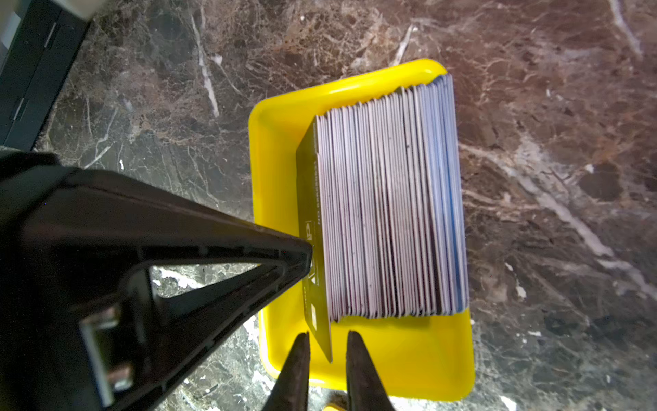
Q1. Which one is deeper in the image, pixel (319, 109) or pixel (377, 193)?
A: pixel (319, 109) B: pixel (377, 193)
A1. A

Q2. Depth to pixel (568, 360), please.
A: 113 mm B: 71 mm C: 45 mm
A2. A

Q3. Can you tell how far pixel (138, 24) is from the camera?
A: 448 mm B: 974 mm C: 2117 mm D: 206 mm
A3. D

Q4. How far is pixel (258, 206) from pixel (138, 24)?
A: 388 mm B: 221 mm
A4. B

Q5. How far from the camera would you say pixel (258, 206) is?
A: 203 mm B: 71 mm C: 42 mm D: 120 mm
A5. D

